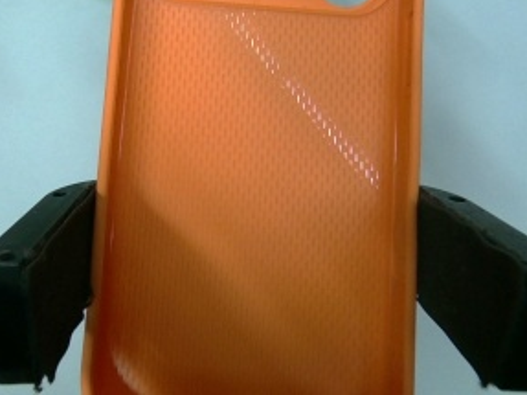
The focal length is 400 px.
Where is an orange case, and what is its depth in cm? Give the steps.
Position in the image: (256, 270)
Edges: (99, 170), (415, 178)
Span in pixels = √((415 − 99)² + (178 − 170)²) = 316 px
Actual span ≈ 6.6 cm
Depth = focal length × actual span ÷ span in pixels = 400 × 6.6 ÷ 316 = 8.4 cm
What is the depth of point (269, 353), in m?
0.084
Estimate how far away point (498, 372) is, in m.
0.062
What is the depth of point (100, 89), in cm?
17.6
